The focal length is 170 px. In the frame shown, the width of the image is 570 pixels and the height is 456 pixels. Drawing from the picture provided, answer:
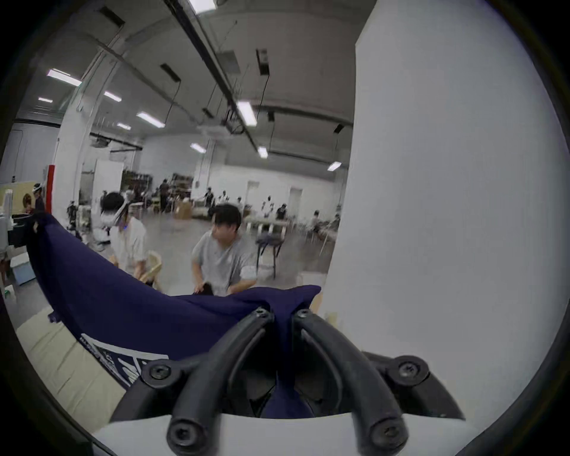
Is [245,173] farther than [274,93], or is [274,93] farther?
[245,173]

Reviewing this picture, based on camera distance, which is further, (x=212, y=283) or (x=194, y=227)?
(x=194, y=227)

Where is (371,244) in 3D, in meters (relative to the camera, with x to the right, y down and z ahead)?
(0.373, 0.068, 0.671)

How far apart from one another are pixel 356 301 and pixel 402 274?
1.021 ft

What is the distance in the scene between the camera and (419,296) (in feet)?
1.08

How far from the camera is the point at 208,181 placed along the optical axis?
7368 mm

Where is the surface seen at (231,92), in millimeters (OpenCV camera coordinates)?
(-1184, -3021, 2825)

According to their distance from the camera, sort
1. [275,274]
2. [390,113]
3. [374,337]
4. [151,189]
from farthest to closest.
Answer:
1. [151,189]
2. [275,274]
3. [390,113]
4. [374,337]

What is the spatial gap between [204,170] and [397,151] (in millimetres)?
8390

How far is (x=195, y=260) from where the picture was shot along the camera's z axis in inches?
50.70

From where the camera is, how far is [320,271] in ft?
12.41

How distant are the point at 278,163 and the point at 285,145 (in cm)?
104.8

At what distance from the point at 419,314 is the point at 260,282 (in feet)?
8.91

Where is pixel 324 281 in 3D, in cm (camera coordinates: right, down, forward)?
(76.2, 102.5, 311.0)

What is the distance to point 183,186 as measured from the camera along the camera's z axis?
7184 mm

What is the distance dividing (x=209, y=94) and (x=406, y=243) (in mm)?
7150

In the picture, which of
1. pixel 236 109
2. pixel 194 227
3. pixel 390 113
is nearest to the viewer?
pixel 390 113

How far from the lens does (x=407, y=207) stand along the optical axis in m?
0.46

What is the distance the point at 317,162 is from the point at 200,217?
5.92 meters

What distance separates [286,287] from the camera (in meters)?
2.76

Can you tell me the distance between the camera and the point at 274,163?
24.388 ft

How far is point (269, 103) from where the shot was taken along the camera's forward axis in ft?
12.76
